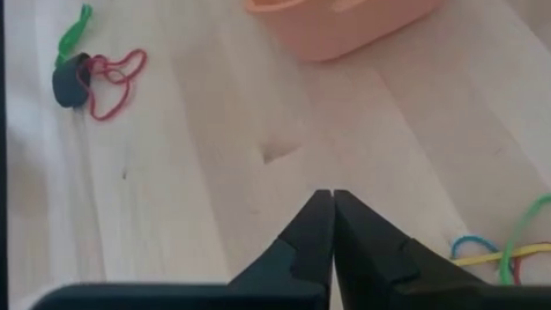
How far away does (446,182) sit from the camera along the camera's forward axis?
209mm

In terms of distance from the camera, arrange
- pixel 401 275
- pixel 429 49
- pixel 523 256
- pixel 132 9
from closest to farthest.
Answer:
pixel 401 275 → pixel 523 256 → pixel 429 49 → pixel 132 9

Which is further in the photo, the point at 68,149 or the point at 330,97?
the point at 68,149

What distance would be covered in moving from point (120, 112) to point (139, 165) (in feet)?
0.19

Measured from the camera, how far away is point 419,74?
9.30 inches

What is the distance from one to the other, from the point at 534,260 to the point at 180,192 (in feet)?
0.72

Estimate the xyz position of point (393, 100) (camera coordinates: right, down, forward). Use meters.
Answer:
(0.076, -0.035, 0.237)

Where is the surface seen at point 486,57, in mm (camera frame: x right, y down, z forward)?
(131, -61, 224)

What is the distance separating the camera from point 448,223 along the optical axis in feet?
0.66

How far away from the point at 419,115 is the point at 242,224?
0.436 feet

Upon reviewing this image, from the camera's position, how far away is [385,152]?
22.8cm

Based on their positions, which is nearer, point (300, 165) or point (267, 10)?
point (267, 10)

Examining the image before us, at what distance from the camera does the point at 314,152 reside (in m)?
0.24

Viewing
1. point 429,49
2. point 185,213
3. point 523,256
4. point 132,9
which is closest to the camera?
point 523,256

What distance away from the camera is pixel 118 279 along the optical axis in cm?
26.9

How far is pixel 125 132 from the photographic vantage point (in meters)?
0.31

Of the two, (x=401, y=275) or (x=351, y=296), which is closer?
(x=401, y=275)

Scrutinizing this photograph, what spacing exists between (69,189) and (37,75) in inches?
5.62

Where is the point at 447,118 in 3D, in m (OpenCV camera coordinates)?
(0.104, -0.022, 0.221)

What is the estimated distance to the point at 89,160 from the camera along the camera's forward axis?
1.041ft

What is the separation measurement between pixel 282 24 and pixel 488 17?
0.14 m

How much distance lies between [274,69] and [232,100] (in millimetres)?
38

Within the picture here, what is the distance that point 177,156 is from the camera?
0.28 m
